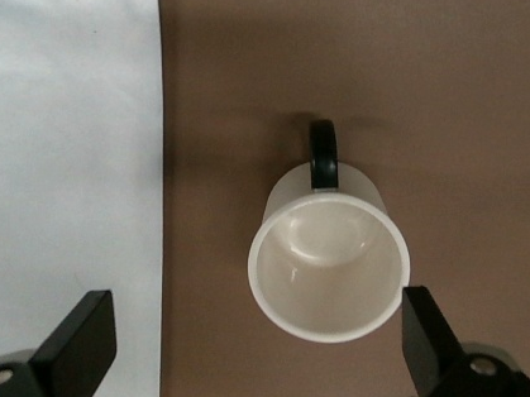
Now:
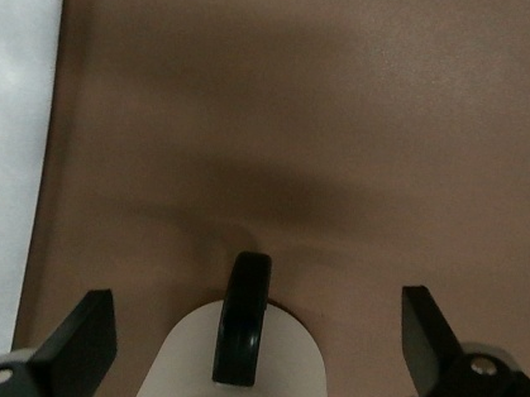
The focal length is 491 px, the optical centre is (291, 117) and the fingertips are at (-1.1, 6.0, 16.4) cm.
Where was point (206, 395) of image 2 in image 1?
[311, 193]
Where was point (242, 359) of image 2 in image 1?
[328, 173]
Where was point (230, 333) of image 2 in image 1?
[318, 160]
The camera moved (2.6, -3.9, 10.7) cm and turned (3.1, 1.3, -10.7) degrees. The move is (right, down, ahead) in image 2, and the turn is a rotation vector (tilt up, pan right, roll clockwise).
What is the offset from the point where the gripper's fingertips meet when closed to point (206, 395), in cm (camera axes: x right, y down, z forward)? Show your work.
Same point in image 1: (311, 193)
Lens distortion: small
With the camera's turn undone = (311, 193) rotated by (-3.1, -1.3, 10.7) degrees = (283, 222)
Shift in y = 222 - 395 = -173 px
Pixels from centre = 222 - 117 = 105 px
Depth = (focal length × move down - pixels from centre × move ahead) / shift = (491 × (-3.9) - 105 × 10.7) / (-173) = (-1914.9 - 1123.5) / (-173) = -3038.4 / (-173) = 17.6 cm
Right of the camera = (x - centre x) × depth / focal length = (206 - 291) × 17.6 / 491 = -3.0 cm
Down from the camera = (y - centre y) × depth / focal length = (395 - 117) × 17.6 / 491 = 10.0 cm
Offset = (right, down, depth) - fingertips = (-3.0, 10.0, 17.6) - (-1.1, 6.0, 16.4) = (-1.9, 4.0, 1.2) cm
Between the fingers? no
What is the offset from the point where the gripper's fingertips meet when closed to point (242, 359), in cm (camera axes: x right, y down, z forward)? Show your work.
Same point in image 1: (328, 173)
Lens distortion: small
With the camera's turn undone = (328, 173) rotated by (-3.1, -1.3, 10.7) degrees = (304, 205)
Shift in y = 205 - 359 = -154 px
Pixels from centre = 205 - 117 = 88 px
Depth = (focal length × move down - pixels from centre × move ahead) / shift = (491 × (-3.9) - 88 × 10.7) / (-154) = (-1914.9 - 941.6) / (-154) = -2856.5 / (-154) = 18.5 cm
Right of the camera = (x - centre x) × depth / focal length = (242 - 291) × 18.5 / 491 = -1.8 cm
Down from the camera = (y - centre y) × depth / focal length = (359 - 117) × 18.5 / 491 = 9.1 cm
Offset = (right, down, depth) - fingertips = (-1.8, 9.1, 18.5) - (-1.1, 6.0, 16.4) = (-0.7, 3.1, 2.1) cm
Between the fingers? no
